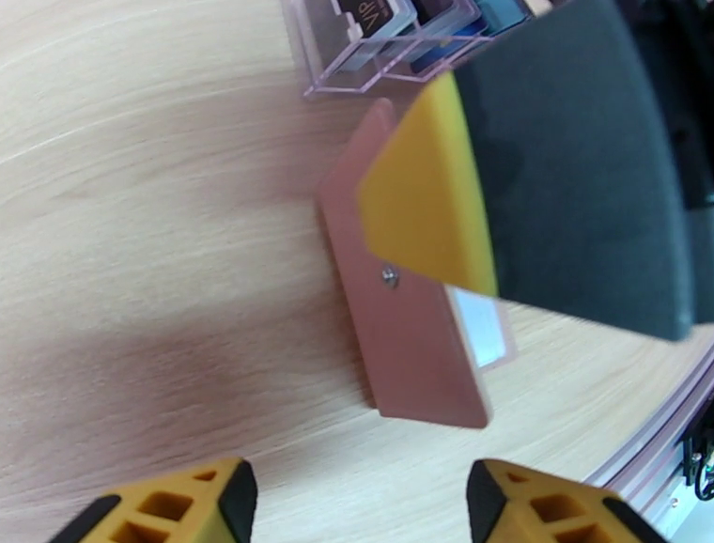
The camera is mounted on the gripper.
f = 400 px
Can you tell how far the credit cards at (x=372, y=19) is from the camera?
169mm

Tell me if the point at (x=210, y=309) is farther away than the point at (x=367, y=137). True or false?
True

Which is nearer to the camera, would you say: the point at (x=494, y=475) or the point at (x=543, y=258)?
The point at (x=543, y=258)

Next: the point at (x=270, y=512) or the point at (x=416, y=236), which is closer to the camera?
The point at (x=416, y=236)

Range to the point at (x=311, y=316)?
173mm

